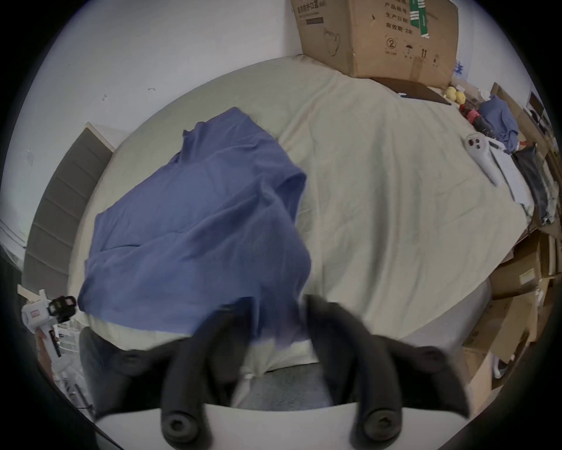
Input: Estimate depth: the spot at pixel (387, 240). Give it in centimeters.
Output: 16
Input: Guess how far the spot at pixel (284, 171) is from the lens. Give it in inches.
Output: 9
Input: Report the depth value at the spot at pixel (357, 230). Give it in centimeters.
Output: 17
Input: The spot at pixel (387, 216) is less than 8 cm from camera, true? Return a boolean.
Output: false
